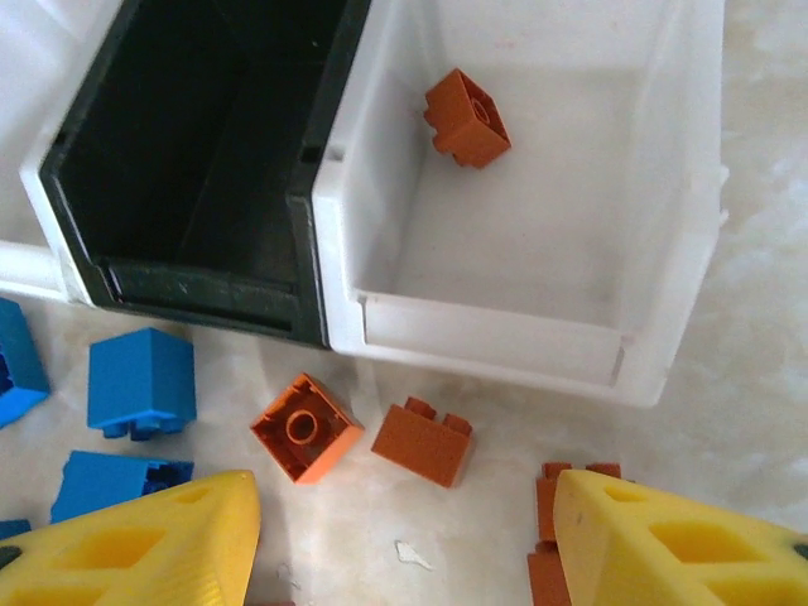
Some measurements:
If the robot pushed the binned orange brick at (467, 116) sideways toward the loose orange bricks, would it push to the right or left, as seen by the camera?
left
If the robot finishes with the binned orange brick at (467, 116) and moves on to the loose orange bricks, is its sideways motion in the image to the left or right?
left
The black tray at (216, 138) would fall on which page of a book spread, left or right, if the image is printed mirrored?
right
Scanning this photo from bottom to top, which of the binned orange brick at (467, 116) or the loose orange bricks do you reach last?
the binned orange brick
